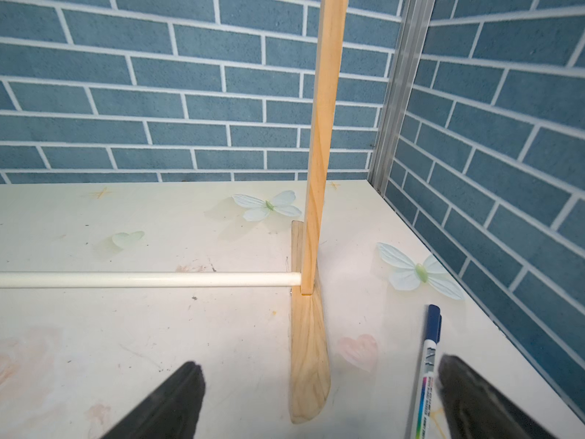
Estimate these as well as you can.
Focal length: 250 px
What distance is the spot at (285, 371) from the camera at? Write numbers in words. Eight inches
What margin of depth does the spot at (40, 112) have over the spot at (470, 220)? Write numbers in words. Three inches
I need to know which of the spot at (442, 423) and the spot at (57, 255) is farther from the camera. The spot at (57, 255)
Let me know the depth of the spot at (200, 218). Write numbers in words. Fifteen inches
